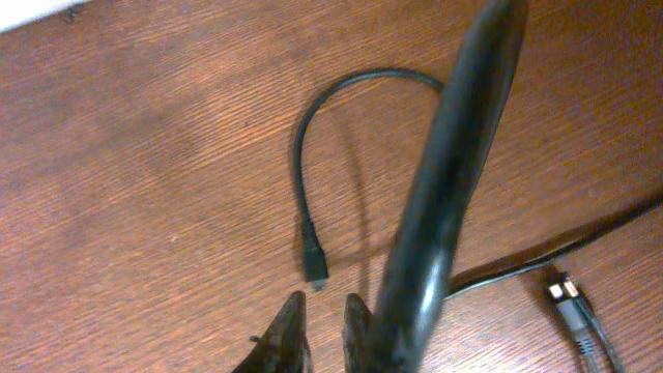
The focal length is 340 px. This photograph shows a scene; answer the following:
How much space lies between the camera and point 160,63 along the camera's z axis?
250 millimetres

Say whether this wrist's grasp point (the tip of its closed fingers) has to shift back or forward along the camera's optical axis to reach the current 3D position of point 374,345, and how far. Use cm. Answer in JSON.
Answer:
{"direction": "back", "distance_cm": 3.2}

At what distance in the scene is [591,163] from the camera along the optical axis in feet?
0.832

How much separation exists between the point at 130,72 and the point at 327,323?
0.760 ft

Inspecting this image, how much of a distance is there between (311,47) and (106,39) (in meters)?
0.155

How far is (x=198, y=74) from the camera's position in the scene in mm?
250

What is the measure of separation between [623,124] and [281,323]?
315 millimetres

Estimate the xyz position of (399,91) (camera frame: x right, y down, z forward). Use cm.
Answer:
(5.4, -7.2, 25.6)

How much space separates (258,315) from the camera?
8.84 inches

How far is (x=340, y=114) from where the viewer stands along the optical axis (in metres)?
0.250

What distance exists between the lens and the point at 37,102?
241mm

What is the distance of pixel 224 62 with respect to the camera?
25.3 cm

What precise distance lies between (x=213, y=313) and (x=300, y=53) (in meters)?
0.197

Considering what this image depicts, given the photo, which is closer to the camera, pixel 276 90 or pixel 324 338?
pixel 324 338

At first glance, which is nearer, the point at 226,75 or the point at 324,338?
the point at 324,338

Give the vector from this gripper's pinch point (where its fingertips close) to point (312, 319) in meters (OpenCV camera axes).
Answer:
(-0.011, 0.055, 0.131)

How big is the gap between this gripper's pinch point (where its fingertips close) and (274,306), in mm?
144

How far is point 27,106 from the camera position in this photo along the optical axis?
0.240 meters

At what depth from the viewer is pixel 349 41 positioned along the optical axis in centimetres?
26.0

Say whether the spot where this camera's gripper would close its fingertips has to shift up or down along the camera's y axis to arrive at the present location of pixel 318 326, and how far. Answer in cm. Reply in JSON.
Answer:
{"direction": "down", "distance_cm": 6.0}

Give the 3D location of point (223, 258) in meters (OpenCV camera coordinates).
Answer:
(-0.072, 0.050, 0.230)

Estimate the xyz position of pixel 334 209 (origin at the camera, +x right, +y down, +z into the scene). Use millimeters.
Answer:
(4, 17, 239)

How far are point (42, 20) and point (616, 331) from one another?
0.476 meters

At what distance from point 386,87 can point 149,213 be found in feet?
0.638
